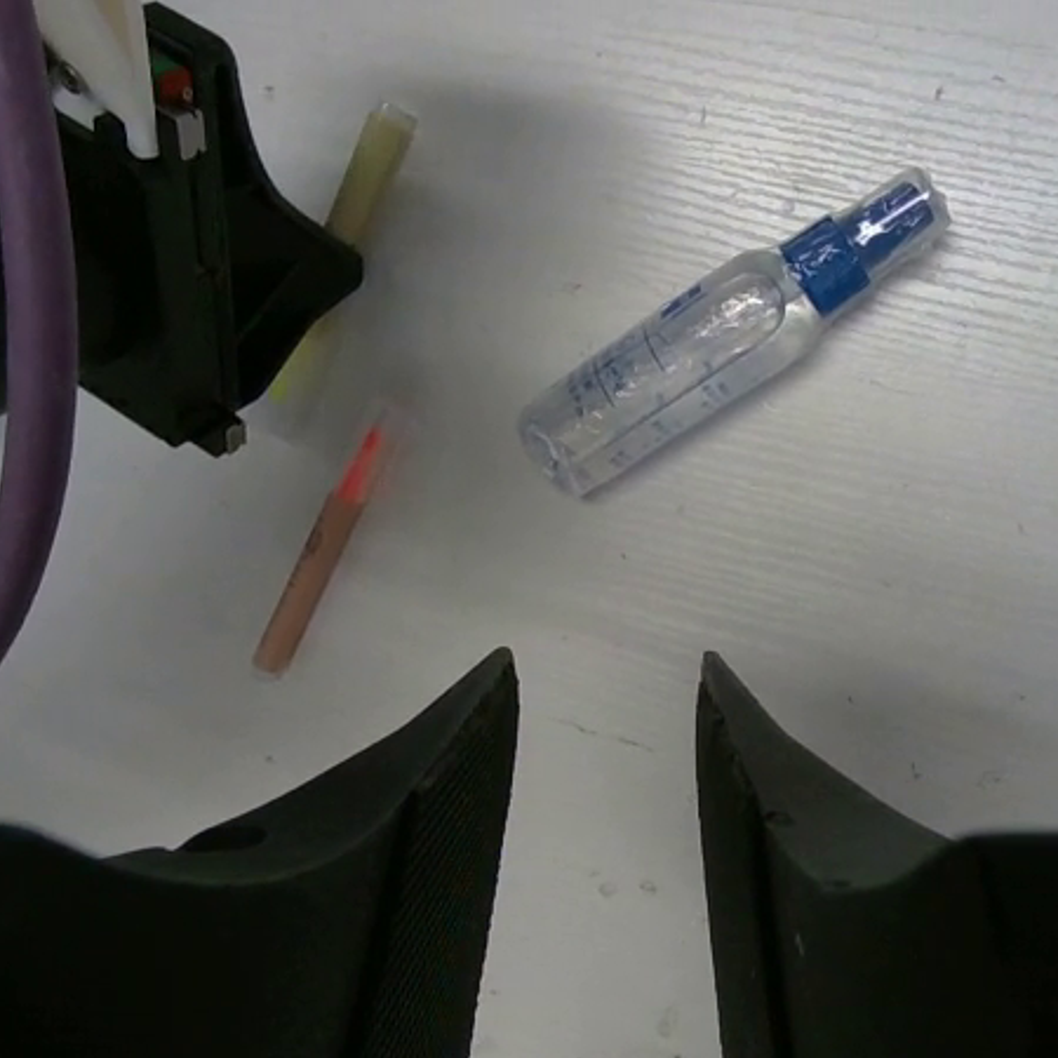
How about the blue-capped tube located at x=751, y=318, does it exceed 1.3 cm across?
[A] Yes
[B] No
A
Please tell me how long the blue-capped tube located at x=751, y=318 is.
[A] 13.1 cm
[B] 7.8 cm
A
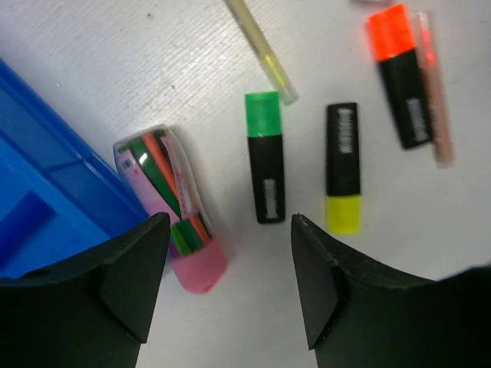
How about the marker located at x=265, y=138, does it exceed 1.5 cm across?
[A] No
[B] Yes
B
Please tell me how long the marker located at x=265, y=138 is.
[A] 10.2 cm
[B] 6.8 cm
A
